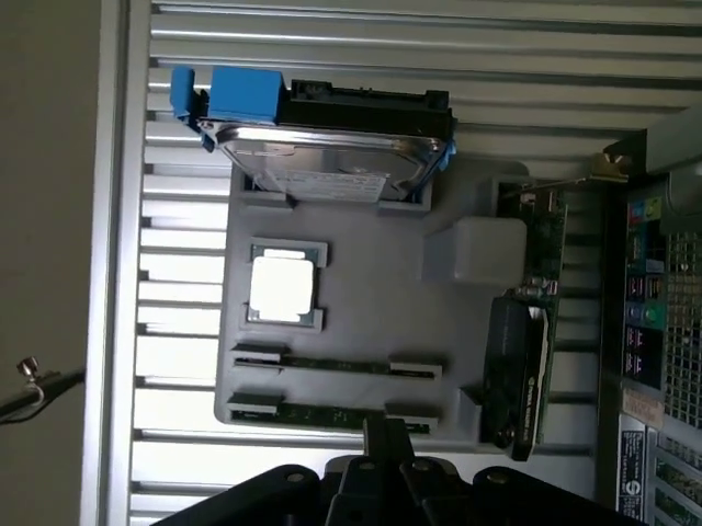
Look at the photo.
**Question:** Find the real distance, not the image one, between the surface at 85,150 and the surface at 601,296. Give it in centimetres. Format: JSON
**Answer:** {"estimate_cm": 134.1}

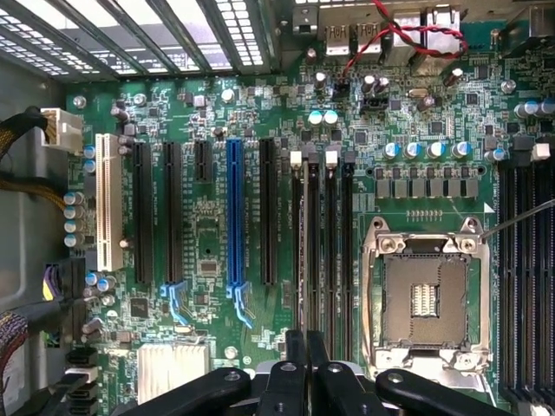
**Question:** Find the real distance, not the image one, between the surface at 505,332 and the surface at 328,111. Give it in centimetres. Format: JSON
**Answer:** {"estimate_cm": 16.9}

